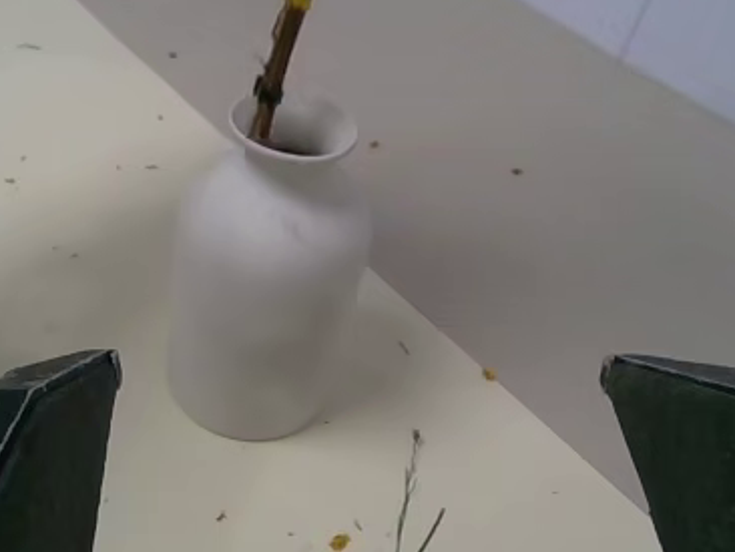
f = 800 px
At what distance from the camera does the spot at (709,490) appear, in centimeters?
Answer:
8.3 cm
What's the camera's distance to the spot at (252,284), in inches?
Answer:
11.3 in
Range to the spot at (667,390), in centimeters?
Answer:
9.1 cm
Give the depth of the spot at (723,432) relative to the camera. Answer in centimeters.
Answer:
8.1 cm
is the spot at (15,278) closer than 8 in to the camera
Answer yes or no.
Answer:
No
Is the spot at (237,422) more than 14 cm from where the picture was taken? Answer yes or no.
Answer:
Yes
